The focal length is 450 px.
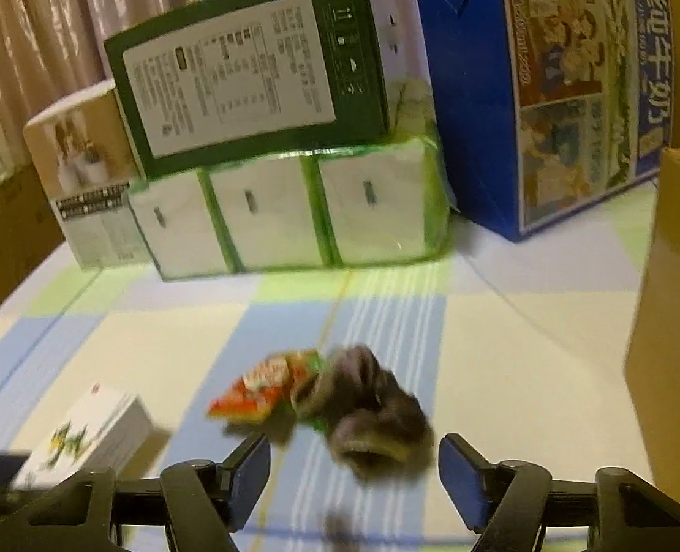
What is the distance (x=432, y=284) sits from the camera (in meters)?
0.32

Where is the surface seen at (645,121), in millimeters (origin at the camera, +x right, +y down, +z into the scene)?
(301, -166, 369)

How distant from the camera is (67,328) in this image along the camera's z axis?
0.37 m

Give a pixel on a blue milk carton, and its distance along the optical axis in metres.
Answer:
(544,93), 0.298 metres

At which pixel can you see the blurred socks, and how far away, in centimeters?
(374, 417), 18.8 centimeters

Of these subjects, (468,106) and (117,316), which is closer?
(468,106)

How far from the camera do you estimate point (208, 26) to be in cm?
27.7

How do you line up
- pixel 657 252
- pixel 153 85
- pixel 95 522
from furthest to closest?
pixel 153 85 → pixel 657 252 → pixel 95 522

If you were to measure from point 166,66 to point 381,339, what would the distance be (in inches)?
9.83

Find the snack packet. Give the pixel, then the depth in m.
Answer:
(264, 393), 0.232 m

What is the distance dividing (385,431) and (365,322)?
12.2 centimetres

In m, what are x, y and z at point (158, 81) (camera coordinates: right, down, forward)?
(-0.135, -0.149, 0.304)

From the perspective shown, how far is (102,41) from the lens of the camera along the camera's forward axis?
47.82 inches

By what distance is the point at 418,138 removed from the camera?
0.31 meters

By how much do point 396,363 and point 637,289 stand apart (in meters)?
0.18

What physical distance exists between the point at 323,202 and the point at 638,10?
0.35 metres

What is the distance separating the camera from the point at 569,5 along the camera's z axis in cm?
27.4

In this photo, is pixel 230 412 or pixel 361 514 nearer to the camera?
pixel 361 514

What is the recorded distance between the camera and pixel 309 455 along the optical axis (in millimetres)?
220

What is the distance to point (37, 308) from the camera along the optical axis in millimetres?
422
